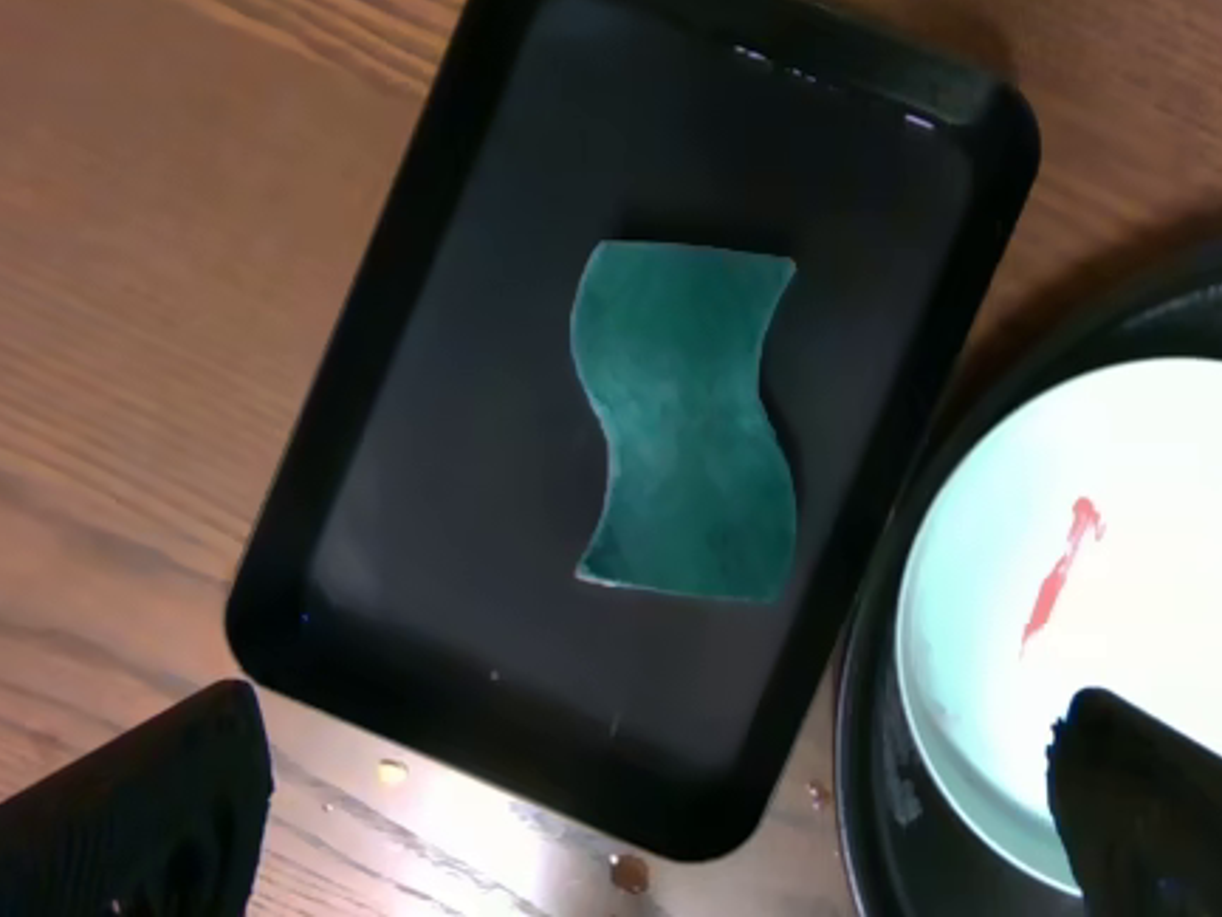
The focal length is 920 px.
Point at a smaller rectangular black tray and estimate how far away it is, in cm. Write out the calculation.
Pixel: (430, 238)
Edge pixels: (359, 268), (892, 494)
Size in the image = √((892 − 359)² + (494 − 268)²) = 579 px
Actual size ≈ 19.3 cm
Depth = focal length × actual size ÷ size in the image = 920 × 19.3 ÷ 579 = 30.7 cm
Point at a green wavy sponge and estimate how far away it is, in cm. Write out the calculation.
Pixel: (684, 424)
Edge pixels: (682, 243), (686, 593)
Size in the image = √((686 − 682)² + (593 − 243)²) = 350 px
Actual size ≈ 11.4 cm
Depth = focal length × actual size ÷ size in the image = 920 × 11.4 ÷ 350 = 30.0 cm
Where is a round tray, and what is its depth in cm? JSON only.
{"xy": [1166, 283], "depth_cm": 30.9}
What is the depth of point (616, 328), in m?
0.301
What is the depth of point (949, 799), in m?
0.308
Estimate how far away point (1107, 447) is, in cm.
31.9
